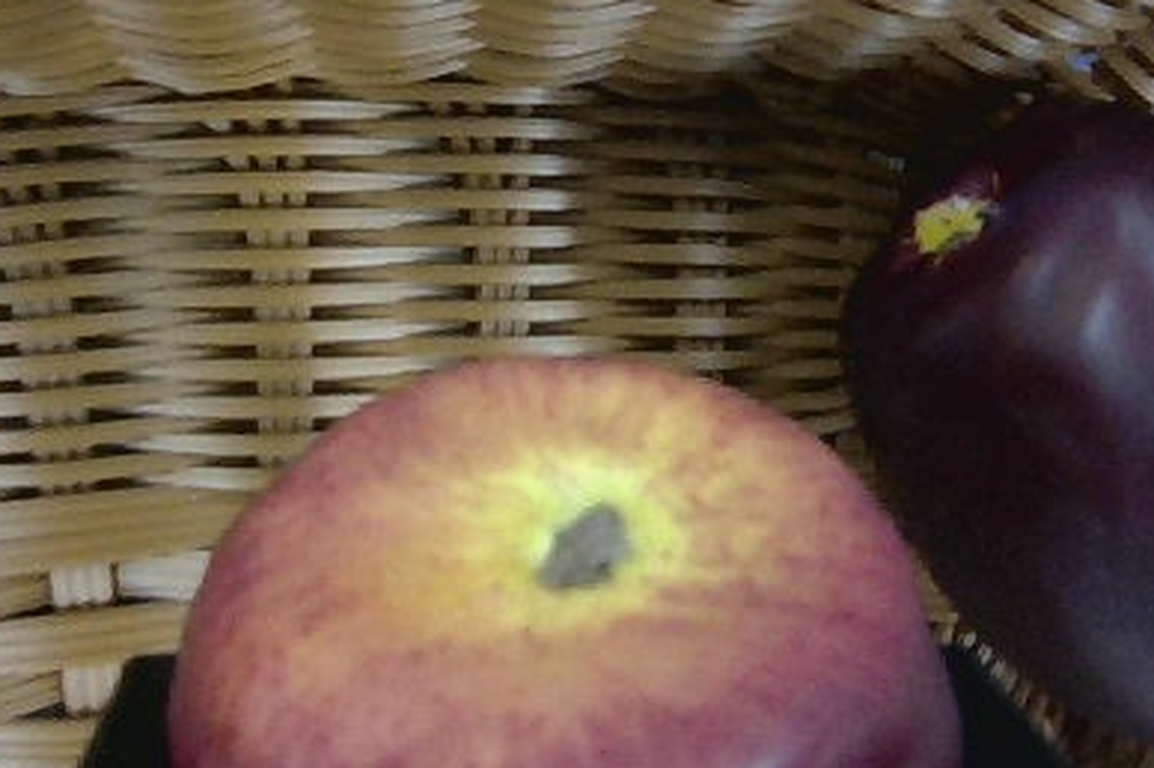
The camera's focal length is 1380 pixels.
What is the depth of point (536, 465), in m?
0.142
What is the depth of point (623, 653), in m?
0.124
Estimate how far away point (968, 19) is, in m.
0.199
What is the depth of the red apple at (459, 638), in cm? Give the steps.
Real size ~ 7.2 cm
Opposite edges: (185, 638), (932, 638)
Size in the image = 932 - 185 = 747 px
Depth = focal length * real size / size in the image = 1380 * 7.2 / 747 = 13.3 cm
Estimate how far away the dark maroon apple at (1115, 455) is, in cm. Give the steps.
Real size ~ 8.8 cm
Opposite edges: (1115, 105), (1115, 724)
Size in the image = 724 - 105 = 619 px
Depth = focal length * real size / size in the image = 1380 * 8.8 / 619 = 19.6 cm
